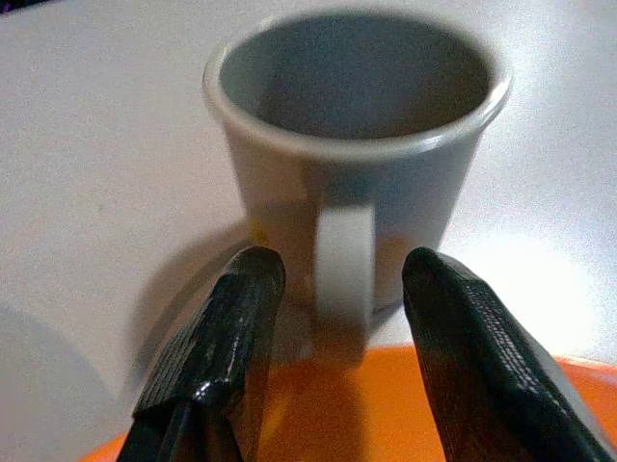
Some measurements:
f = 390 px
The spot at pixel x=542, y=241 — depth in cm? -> 17.2 centimeters
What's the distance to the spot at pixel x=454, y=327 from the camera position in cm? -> 7.0 centimeters
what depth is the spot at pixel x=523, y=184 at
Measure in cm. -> 19.3 centimeters
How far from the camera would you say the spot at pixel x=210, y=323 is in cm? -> 6.6 centimeters
